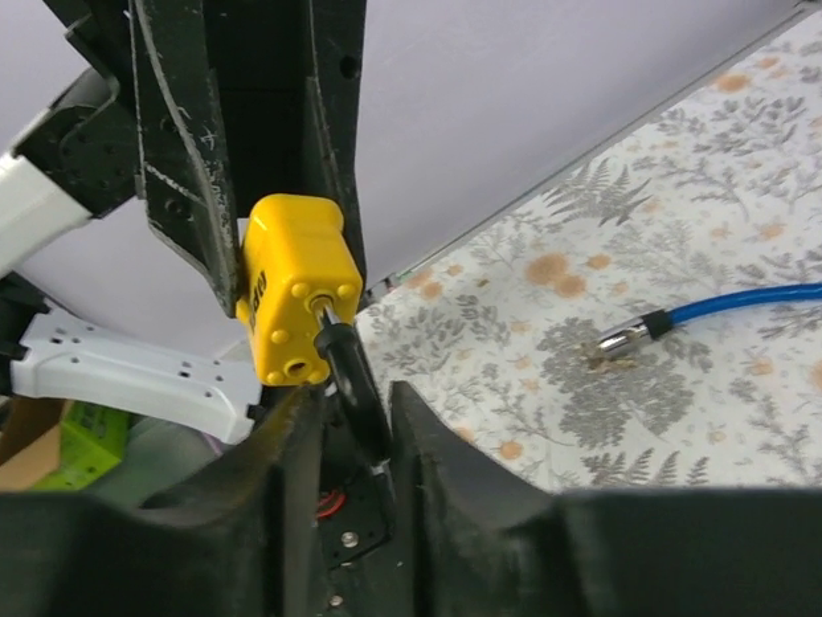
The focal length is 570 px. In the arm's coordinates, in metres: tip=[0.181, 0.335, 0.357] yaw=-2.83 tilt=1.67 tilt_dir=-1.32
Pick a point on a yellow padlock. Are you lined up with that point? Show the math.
Yellow padlock: pixel (299, 262)
Where the gripper would land if lowered straight down: (354, 392)
Offset right in the picture ≈ 0.002 m
Offset up in the picture ≈ 0.022 m
Picture right, in the arm's axes = (cos(yaw), sin(yaw)) = (cos(-2.83), sin(-2.83)) = (-0.952, -0.307)
Picture up, in the arm's axes = (-sin(yaw), cos(yaw)) = (0.307, -0.952)
Move = offset right × picture right + offset up × picture up = 0.002 × (-0.952, -0.307) + 0.022 × (0.307, -0.952) = (0.005, -0.022) m
New position = tip + move = (0.181, 0.335) + (0.005, -0.022) = (0.186, 0.313) m
Length of the move = √(0.005² + (-0.022)²) = 0.023 m
Lined up (within 0.02 m)? 0.023 ≥ 0.02, so no
